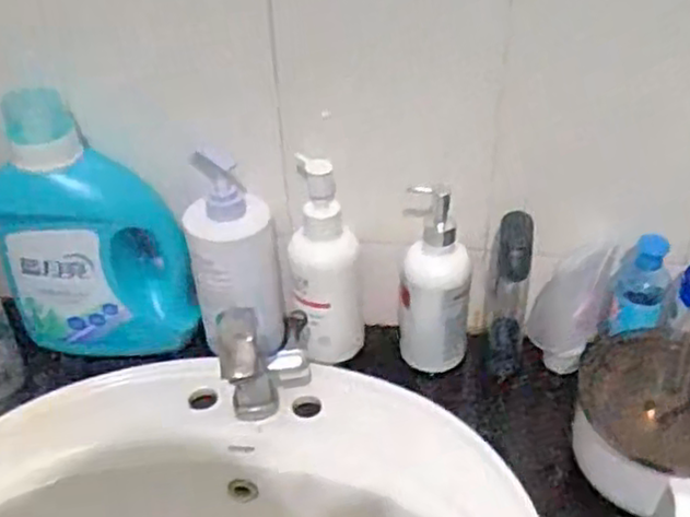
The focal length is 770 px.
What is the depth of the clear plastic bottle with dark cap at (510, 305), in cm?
74.6
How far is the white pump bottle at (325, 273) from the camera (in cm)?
73.4
